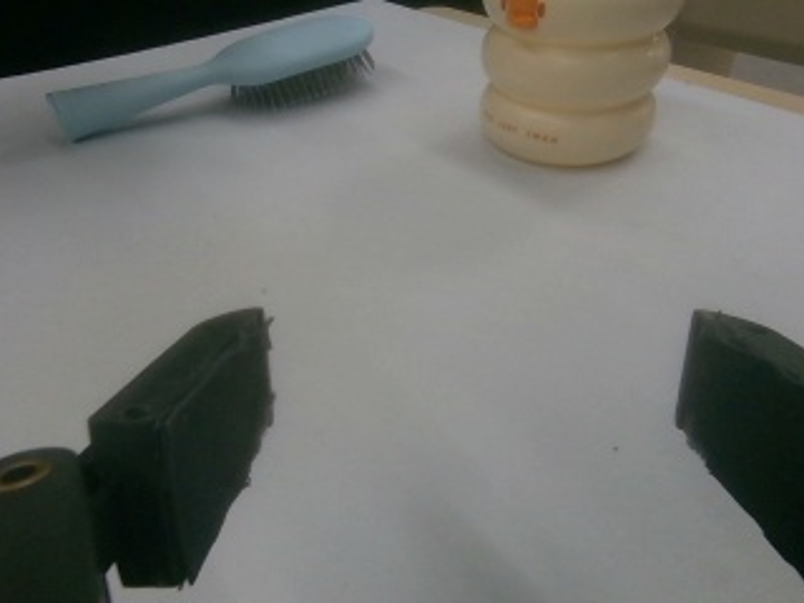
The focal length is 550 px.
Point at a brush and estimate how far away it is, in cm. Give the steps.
Pixel: (295, 61)
Opposite edges: (61, 127), (371, 42)
Size in the image = sqrt((371 - 61)^2 + (127 - 42)^2) = 321 px
Actual size ≈ 21.3 cm
Distance = focal length * actual size / size in the image = 550 * 21.3 / 321 = 36.5 cm
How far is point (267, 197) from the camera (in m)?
0.298
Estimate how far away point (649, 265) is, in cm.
24.5
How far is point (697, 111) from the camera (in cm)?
37.2
